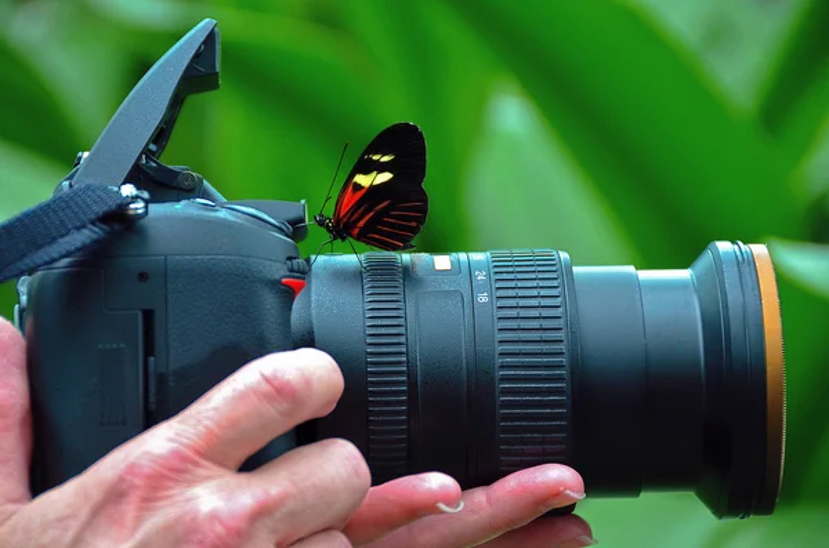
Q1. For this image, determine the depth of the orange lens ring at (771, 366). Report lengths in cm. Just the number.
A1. 48.4

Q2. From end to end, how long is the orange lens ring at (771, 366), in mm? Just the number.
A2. 76

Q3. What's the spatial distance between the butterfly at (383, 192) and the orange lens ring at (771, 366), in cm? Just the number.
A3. 13.3

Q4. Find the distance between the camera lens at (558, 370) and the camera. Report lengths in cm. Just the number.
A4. 48.7

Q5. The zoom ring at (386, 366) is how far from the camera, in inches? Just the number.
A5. 19.0

